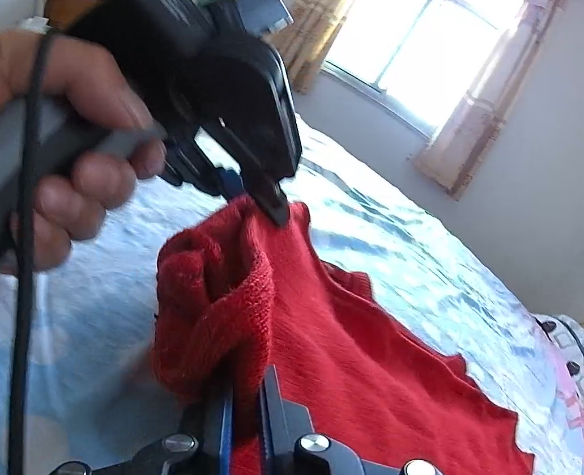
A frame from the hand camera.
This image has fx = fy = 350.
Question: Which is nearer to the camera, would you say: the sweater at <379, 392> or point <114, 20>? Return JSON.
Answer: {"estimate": "point <114, 20>"}

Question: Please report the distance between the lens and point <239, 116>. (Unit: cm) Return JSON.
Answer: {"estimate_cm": 14}

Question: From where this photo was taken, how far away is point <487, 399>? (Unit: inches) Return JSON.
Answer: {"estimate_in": 11}

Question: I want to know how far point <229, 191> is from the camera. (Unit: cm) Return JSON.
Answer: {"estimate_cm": 22}

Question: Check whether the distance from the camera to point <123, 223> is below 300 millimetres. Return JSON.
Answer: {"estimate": true}

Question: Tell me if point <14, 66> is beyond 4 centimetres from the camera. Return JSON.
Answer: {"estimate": true}

